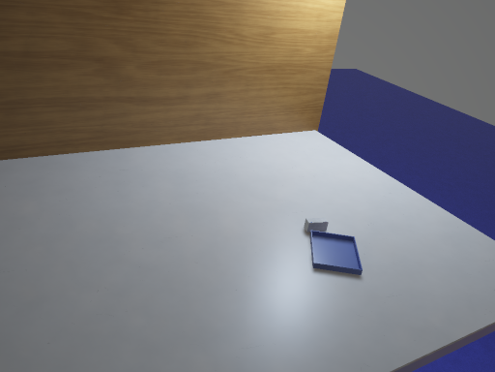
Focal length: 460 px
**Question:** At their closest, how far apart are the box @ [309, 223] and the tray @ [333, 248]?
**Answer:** 0.5 inches.

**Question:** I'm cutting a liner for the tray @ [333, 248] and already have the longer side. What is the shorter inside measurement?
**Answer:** 3.9 inches.

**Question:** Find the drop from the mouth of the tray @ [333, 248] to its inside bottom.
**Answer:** 0.5 inches.

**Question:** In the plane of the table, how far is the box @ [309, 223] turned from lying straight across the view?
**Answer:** 17 degrees.

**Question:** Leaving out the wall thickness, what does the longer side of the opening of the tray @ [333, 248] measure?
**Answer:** 4.8 inches.

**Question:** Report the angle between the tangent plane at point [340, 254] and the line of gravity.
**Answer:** 90 degrees.

